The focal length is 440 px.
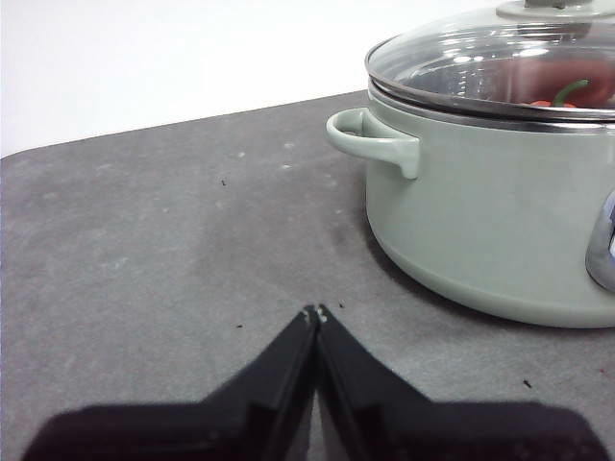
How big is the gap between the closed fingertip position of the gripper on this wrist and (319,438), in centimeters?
12.9

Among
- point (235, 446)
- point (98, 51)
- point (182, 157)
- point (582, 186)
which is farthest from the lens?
point (98, 51)

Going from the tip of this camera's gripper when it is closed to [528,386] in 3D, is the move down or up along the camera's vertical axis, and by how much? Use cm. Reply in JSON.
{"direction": "down", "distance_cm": 5.9}

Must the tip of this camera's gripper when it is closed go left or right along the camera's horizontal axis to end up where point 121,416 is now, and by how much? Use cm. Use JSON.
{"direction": "left", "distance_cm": 2.4}

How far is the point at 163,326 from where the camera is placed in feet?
1.038

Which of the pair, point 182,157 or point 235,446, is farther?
point 182,157

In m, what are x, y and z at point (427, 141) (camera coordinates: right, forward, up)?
(0.061, 0.239, 0.049)

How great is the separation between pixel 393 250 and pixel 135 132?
0.566 meters

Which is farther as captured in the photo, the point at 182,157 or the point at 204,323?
the point at 182,157

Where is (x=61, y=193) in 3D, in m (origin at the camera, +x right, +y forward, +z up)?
(-0.310, 0.537, 0.046)

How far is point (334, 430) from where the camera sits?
0.304 feet

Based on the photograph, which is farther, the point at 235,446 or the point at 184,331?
the point at 184,331

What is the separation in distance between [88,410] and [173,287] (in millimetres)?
309

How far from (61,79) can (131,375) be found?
56.3 centimetres

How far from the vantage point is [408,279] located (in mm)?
329

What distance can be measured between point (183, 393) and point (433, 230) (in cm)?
18.0

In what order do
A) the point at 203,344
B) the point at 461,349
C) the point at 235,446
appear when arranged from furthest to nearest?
the point at 203,344
the point at 461,349
the point at 235,446

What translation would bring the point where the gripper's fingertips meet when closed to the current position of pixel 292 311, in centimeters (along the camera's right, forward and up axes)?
(-1.6, 18.2, -3.1)

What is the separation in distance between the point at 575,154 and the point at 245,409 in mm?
199

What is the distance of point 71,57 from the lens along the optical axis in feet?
2.131

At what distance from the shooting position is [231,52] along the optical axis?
28.03 inches

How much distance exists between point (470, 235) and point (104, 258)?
32.1 cm

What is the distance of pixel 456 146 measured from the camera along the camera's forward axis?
227 mm

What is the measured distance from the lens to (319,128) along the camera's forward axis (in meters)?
0.638

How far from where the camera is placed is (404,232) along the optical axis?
0.283 meters

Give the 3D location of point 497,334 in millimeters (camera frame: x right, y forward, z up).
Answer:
(114, 275, -65)

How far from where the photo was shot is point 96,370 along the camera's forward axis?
287 millimetres
